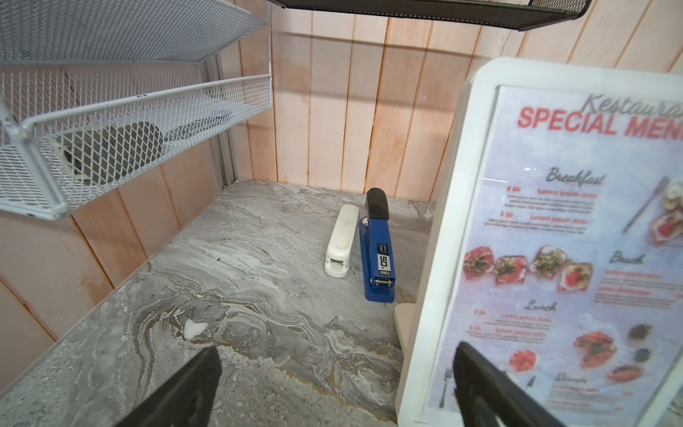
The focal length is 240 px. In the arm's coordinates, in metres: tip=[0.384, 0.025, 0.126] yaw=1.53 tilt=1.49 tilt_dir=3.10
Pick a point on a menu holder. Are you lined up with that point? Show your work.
Menu holder: at (448, 222)
Where the gripper would land if lowered straight down: below the image
Gap right in the image ≈ 0.055 m
Gap up in the image ≈ 0.047 m
Image right, in the arm's axes = (cos(yaw), sin(yaw)) = (cos(1.53), sin(1.53)) = (0.041, 0.999)
Image up, in the arm's axes = (-sin(yaw), cos(yaw)) = (-0.999, 0.041)
Move = gap right * image right + gap up * image up = 0.055 * (0.041, 0.999) + 0.047 * (-0.999, 0.041) = (-0.045, 0.057) m
New position = tip + move = (0.384, 0.025) + (-0.045, 0.057) = (0.339, 0.082) m
Length of the move = sqrt((-0.045)^2 + 0.057^2) = 0.073 m
Lined up (within 0.02 m)? 0.073 >= 0.02, so no
